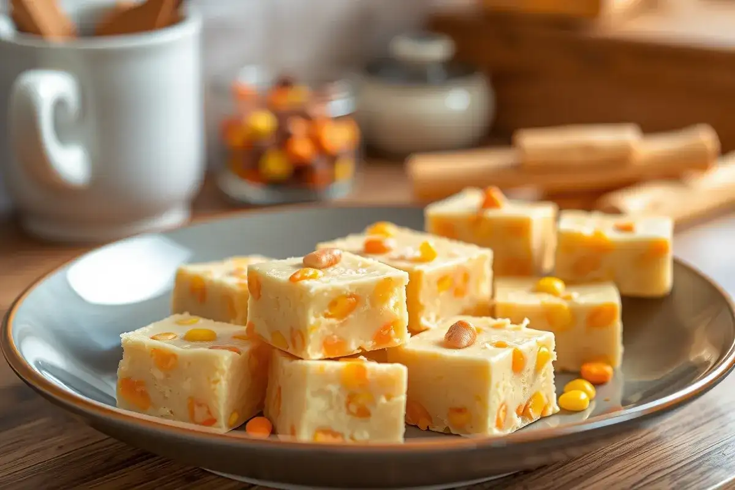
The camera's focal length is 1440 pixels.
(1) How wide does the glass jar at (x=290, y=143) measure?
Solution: 61 mm.
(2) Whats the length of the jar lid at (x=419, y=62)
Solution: 52 mm.
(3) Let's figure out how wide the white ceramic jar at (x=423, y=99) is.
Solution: 68 mm.
